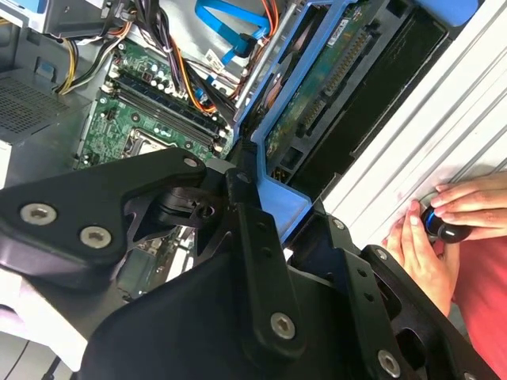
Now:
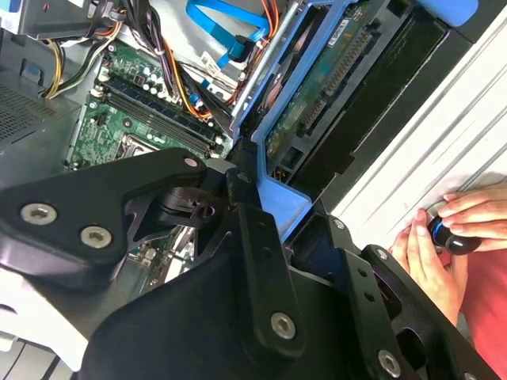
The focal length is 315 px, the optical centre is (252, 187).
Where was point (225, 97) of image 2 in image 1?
[228, 93]
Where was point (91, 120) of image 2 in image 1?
[101, 115]
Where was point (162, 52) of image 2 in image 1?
[170, 50]
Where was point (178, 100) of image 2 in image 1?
[184, 95]
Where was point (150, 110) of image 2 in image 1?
[157, 105]
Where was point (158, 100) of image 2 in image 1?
[165, 96]
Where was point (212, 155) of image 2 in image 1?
[216, 148]
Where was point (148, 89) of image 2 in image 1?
[156, 85]
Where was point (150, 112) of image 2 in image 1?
[157, 107]
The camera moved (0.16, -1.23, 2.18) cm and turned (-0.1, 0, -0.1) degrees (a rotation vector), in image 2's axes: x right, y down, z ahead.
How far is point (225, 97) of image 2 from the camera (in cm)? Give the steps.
Same point in image 1: (228, 93)
Lens distortion: small
With the camera's turn undone = (228, 93) rotated by (0.1, 0, 0.1) degrees = (228, 92)
Shift in y = 92 − 97 = -5 px, too small to triangulate
Estimated depth ≈ 32.2 cm
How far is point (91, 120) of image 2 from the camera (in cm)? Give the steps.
Same point in image 1: (101, 115)
Lens distortion: small
With the camera's turn undone = (101, 115) rotated by (0.1, 0, 0.1) degrees = (101, 114)
Shift in x = 101 − 91 = 10 px
Pixels from centre = 101 − 252 = -151 px
Depth = (focal length × move right − pixels from centre × move ahead) / shift = (315 × 0.16 − (-151) × 2.18) / 10 = (50.4 − (-329.18)) / 10 = 379.58 / 10 = 38.0 cm
